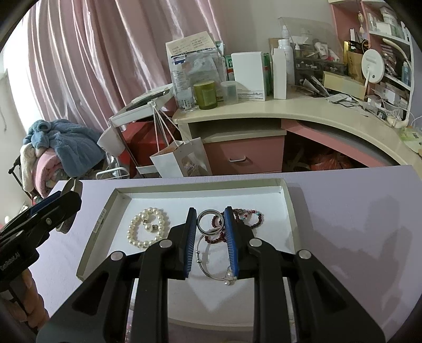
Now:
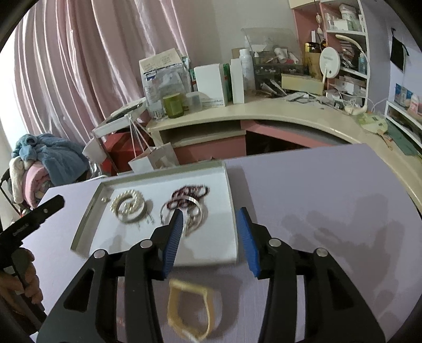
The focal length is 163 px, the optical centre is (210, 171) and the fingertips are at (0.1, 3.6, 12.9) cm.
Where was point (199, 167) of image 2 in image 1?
[248, 185]
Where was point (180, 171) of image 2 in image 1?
[221, 187]
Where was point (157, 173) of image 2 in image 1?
[190, 186]
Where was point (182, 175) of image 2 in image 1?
[223, 192]
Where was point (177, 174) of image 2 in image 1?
[217, 190]
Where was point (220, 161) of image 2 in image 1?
[277, 177]
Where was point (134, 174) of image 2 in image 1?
[158, 183]
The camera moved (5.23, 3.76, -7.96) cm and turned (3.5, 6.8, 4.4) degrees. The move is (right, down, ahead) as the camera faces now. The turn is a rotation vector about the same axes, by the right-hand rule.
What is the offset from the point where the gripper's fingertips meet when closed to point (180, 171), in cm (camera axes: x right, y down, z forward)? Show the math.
Same point in image 1: (221, 187)
Lens distortion: small
With the camera's turn undone = (221, 187) rotated by (-3.5, -6.8, -4.4) degrees = (203, 197)
Disparity in y = 197 − 171 = 26 px
Pixels from centre = 197 − 171 = 26 px
Depth = (focal length × move down − pixels from centre × move ahead) / disparity = (163 × 3.76 − 26 × (-7.96)) / 26 = (612.88 − (-206.96)) / 26 = 819.84 / 26 = 31.5 cm
Right of the camera ≈ -6.0 cm
Down from the camera ≈ 0.0 cm
Offset = (right, down, depth) − fingertips = (-6.0, 0.0, 31.5) − (0.1, 3.6, 12.9) = (-6.1, -3.6, 18.6) cm
Would closing now pinch that exact spot? no
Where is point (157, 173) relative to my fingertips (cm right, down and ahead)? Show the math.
Same point in image 1: (190, 186)
Lens distortion: small
With the camera's turn undone = (190, 186) rotated by (-3.5, -6.8, -4.4) degrees = (171, 199)
Disparity in y = 199 − 173 = 26 px
Pixels from centre = 199 − 171 = 28 px
Depth = (focal length × move down − pixels from centre × move ahead) / disparity = (163 × 3.76 − 28 × (-7.96)) / 26 = (612.88 − (-222.88)) / 26 = 835.76 / 26 = 32.1 cm
Right of the camera ≈ -10.9 cm
Down from the camera ≈ 0.4 cm
Offset = (right, down, depth) − fingertips = (-10.9, 0.4, 32.1) − (0.1, 3.6, 12.9) = (-11.0, -3.2, 19.2) cm
Would closing now pinch that exact spot? no
